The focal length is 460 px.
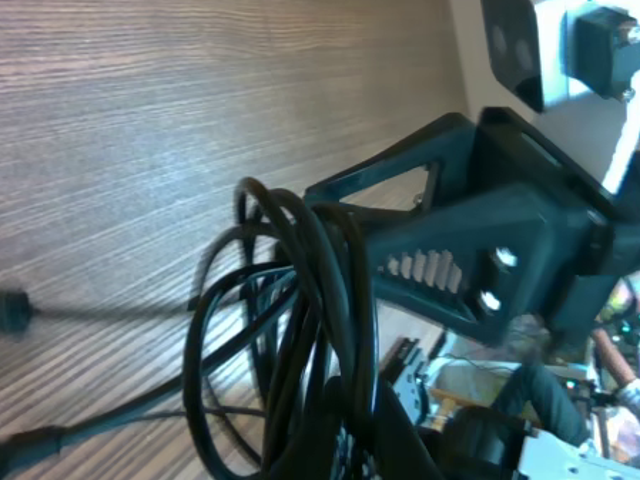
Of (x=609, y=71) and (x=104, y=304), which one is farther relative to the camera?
(x=104, y=304)

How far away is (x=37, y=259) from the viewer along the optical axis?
0.25m

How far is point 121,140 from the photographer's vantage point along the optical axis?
28.7cm

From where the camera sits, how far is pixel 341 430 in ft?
0.23

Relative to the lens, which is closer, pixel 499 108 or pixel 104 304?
pixel 499 108

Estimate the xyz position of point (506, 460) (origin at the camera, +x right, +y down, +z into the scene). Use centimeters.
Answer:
(14.7, 17.4, 35.1)

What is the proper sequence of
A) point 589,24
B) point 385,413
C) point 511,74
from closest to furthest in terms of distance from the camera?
point 385,413
point 589,24
point 511,74

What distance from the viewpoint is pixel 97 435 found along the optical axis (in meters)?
0.27

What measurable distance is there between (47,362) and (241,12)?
0.923ft

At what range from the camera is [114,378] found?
0.913 feet

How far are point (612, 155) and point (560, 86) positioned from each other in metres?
0.04

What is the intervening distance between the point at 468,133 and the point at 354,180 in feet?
0.17

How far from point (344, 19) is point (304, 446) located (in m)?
0.49

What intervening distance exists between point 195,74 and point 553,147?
25.2 centimetres

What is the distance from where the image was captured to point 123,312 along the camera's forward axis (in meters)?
0.28

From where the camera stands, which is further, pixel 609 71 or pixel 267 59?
pixel 267 59

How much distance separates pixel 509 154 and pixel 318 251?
0.331ft

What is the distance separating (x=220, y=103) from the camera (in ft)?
1.14

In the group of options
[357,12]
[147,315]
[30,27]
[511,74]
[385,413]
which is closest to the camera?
[385,413]

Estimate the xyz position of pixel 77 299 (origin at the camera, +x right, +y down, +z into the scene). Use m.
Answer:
(-0.131, 0.032, 0.264)

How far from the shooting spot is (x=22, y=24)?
249 millimetres

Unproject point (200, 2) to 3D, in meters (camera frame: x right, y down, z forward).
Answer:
(-0.085, -0.171, 0.338)

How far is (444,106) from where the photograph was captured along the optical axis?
0.69m
